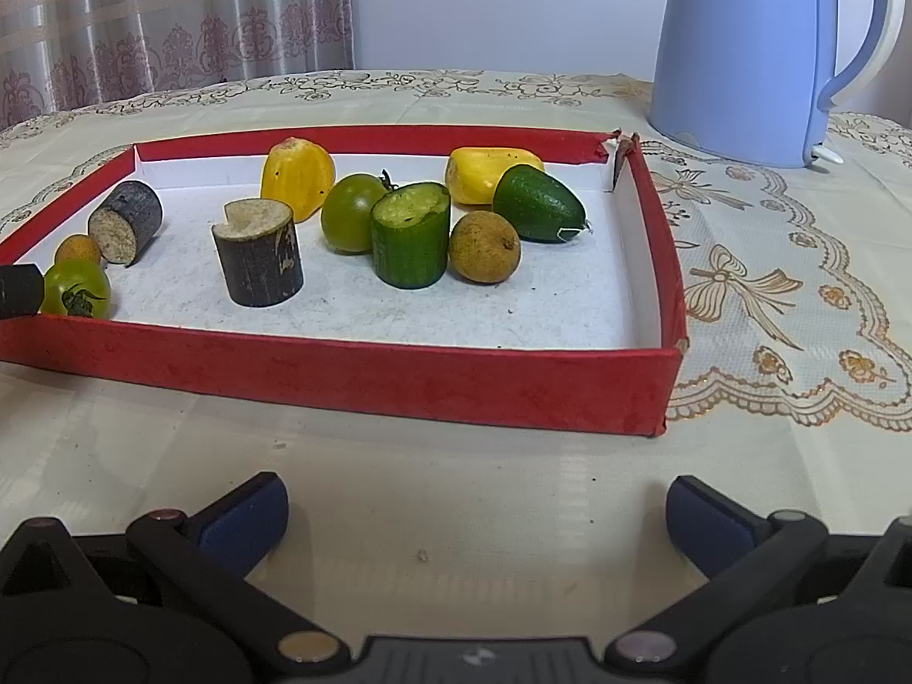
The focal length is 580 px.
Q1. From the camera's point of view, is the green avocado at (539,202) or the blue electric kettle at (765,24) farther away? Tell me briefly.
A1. My answer is the blue electric kettle.

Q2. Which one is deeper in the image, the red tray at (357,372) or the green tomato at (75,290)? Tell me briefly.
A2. I think the green tomato.

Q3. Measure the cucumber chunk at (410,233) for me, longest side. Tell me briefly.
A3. Best guess, 1.7 inches.

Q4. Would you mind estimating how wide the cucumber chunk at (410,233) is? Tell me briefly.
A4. I'd estimate 1.2 inches.

